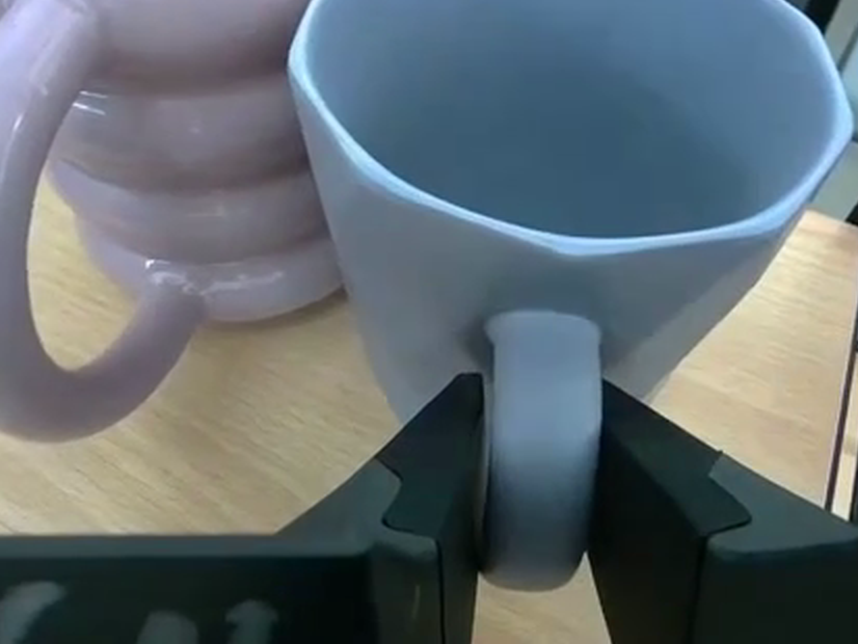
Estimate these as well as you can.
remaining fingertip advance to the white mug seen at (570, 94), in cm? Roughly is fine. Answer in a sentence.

To be level with the white mug seen at (570, 94), the gripper must still advance 6 centimeters.

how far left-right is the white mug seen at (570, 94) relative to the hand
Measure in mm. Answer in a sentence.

Lining my fingers up with the white mug seen at (570, 94) takes a sideways move of 14 millimeters to the right.

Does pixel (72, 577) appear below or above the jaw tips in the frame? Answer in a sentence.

Pixel (72, 577) appears below the jaw tips in the frame.

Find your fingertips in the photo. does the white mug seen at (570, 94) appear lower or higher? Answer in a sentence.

The white mug seen at (570, 94) is higher in the photo.

